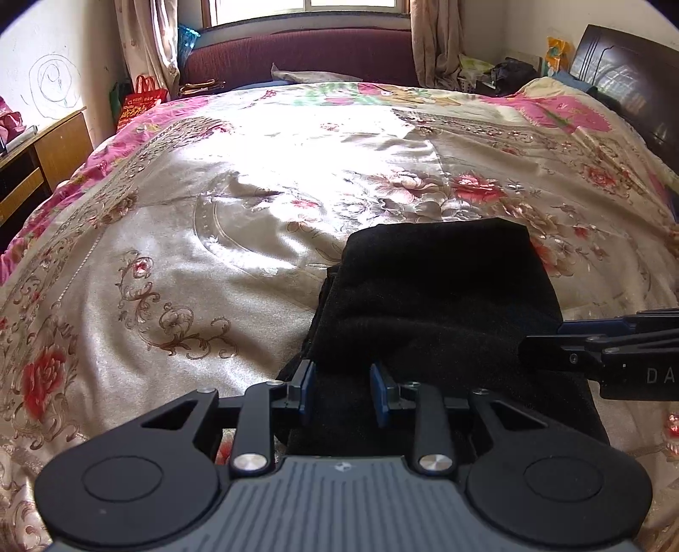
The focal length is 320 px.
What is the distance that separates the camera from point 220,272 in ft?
0.98

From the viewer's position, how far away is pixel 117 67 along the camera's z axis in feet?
4.77

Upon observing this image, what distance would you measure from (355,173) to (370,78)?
71.54 inches

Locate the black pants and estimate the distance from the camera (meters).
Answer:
(441, 293), 0.200 meters

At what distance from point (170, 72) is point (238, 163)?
195.1 cm

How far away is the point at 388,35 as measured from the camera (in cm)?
156.8

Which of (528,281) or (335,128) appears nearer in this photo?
(528,281)

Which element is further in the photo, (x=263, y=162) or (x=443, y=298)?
(x=263, y=162)

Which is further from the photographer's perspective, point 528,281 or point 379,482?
point 528,281

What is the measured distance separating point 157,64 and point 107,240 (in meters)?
2.07

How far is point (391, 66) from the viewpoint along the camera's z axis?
5.586 feet

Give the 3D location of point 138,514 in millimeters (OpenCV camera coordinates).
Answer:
(-37, 40, 38)

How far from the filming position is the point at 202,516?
0.04 meters

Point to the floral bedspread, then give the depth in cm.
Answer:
(238,238), 34.1 cm

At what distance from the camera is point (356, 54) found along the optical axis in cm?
165.3

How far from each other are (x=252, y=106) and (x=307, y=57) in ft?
4.27

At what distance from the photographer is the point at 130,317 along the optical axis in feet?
0.86

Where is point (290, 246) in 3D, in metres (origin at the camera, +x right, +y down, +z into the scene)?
(-0.052, -0.051, 0.325)

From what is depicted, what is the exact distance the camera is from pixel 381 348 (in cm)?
16.3
